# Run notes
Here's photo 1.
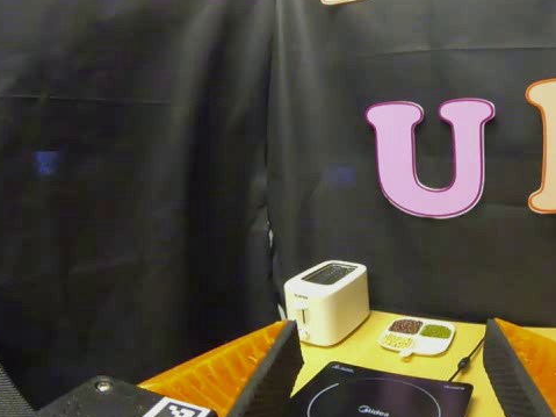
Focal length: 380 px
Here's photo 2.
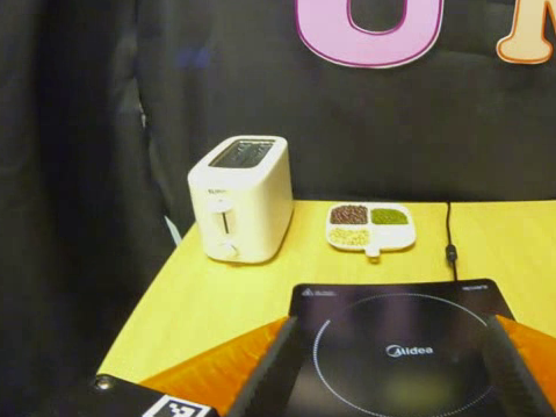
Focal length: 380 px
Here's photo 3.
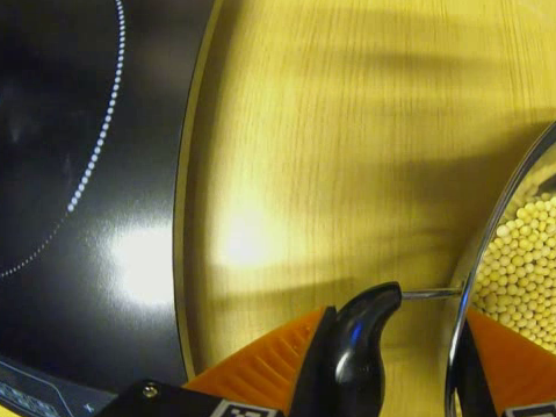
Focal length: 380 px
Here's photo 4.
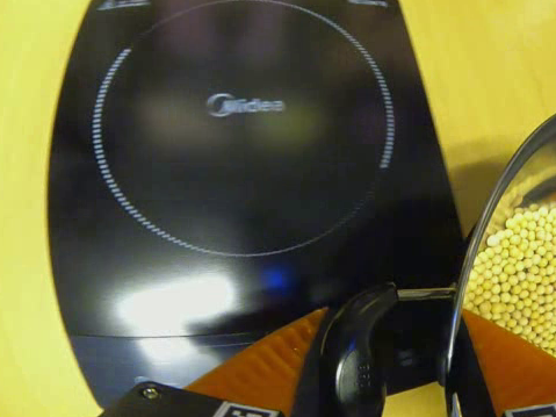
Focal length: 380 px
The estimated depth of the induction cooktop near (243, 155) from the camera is 235 mm.
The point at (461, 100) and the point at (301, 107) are 168 mm apart.
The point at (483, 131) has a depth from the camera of 296 mm.
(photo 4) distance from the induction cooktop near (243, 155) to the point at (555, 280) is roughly 213 mm
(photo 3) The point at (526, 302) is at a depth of 168 mm.
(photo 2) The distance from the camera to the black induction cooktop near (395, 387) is 313 mm.
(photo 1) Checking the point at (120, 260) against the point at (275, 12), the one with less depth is the point at (120, 260).
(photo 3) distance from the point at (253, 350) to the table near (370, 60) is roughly 181 mm
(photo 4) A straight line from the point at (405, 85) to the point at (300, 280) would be 185 mm long.
